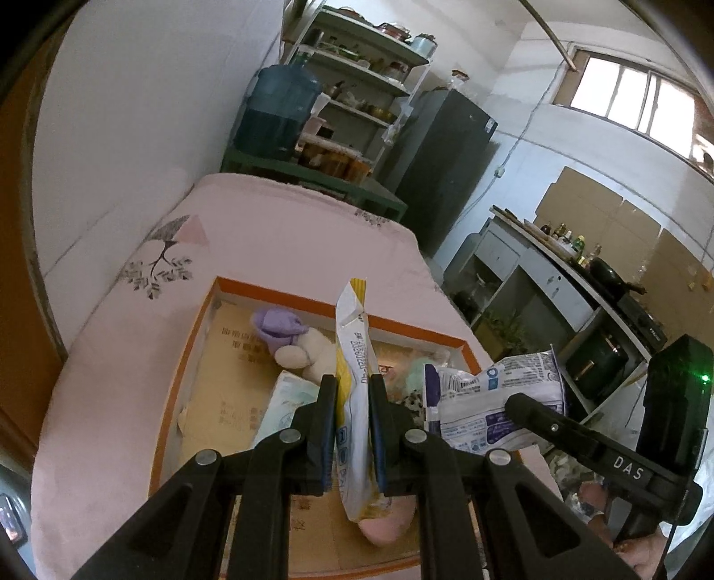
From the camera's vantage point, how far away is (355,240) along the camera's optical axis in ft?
1.698

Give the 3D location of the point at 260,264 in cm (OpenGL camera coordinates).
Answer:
(-11.7, 5.9, -33.0)

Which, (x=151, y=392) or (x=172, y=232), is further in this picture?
(x=172, y=232)

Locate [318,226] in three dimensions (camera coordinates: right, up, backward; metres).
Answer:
(-0.066, 0.159, -0.492)

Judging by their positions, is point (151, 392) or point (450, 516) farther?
point (151, 392)

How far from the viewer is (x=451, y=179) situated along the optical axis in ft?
6.763

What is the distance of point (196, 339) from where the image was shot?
0.181m

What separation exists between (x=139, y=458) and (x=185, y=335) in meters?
0.113

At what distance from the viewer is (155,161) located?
24.3cm

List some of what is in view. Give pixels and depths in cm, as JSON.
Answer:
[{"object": "yellow-and-white soft pack", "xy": [354, 370], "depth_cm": 10.3}, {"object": "orange-rimmed box", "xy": [275, 296], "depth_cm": 24.5}, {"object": "purple hat", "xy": [290, 338], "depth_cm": 20.2}, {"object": "pink-covered bed", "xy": [267, 232], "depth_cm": 40.2}]

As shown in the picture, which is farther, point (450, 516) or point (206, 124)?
point (206, 124)

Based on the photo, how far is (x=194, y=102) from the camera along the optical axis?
285mm

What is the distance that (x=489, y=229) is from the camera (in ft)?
4.670

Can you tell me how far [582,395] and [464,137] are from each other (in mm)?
2036

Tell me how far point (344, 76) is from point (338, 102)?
13.02 inches

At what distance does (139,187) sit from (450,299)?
171.6cm

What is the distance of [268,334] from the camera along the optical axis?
19.5 centimetres

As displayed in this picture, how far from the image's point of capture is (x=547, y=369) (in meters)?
0.153
